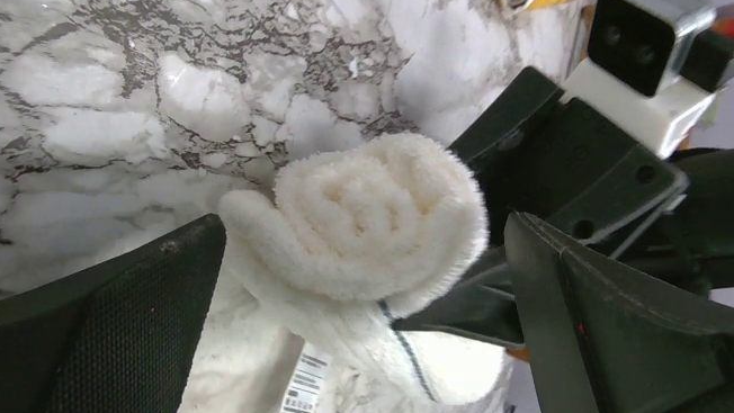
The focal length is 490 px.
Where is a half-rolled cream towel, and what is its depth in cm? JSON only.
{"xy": [348, 252], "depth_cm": 15.4}
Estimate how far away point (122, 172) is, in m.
0.137
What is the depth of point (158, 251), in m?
0.108
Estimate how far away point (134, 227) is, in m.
0.144
